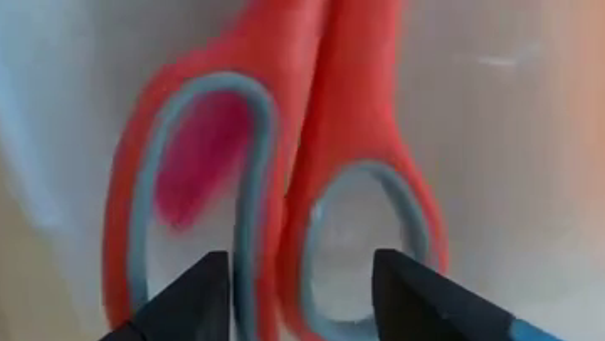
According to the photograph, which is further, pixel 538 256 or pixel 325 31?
pixel 538 256

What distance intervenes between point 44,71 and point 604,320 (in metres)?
0.162

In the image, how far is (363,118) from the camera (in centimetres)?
11.4

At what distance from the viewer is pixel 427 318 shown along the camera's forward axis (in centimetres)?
8.1

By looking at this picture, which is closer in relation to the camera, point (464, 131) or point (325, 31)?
point (325, 31)

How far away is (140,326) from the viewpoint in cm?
7.0

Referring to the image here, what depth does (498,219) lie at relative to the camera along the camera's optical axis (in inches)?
5.64

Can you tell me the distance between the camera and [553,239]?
14.8 centimetres

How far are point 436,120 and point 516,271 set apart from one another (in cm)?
4.9

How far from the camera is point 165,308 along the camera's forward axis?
0.076 m

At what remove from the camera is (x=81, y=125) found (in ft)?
0.393

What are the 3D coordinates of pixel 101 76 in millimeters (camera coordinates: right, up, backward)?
(-45, 21, -118)

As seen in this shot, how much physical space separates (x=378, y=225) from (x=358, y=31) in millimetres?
49

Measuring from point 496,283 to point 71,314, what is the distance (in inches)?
4.40

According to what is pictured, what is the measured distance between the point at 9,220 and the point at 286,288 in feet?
0.222

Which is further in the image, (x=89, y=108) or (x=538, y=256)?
(x=538, y=256)

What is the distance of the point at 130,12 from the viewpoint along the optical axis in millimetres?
115

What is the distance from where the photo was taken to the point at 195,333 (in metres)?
0.069

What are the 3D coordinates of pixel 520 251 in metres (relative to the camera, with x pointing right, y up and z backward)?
(0.057, -0.021, -0.148)

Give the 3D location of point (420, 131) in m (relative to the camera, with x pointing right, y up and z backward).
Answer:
(0.028, 0.009, -0.133)
